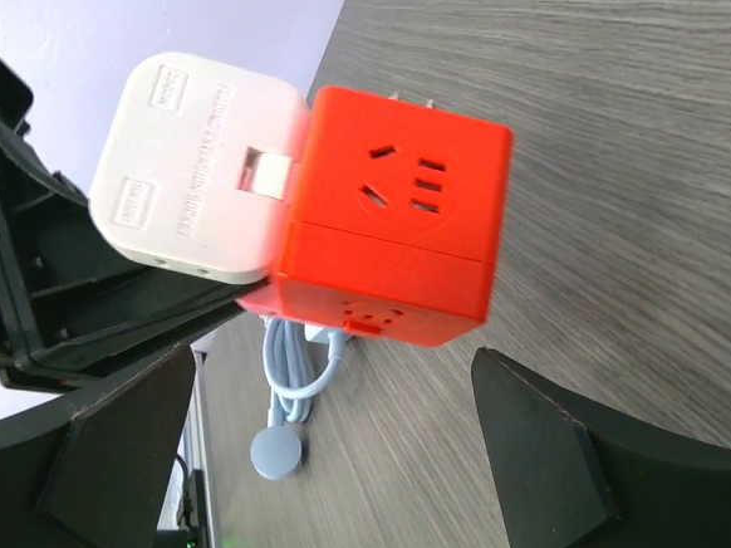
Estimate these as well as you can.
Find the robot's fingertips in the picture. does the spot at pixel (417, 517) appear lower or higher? lower
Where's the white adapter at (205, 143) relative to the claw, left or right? left
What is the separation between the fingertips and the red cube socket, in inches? approximately 1.7 inches
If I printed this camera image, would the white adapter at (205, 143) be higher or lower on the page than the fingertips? higher
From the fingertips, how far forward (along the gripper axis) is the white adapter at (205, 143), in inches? approximately 1.9 inches
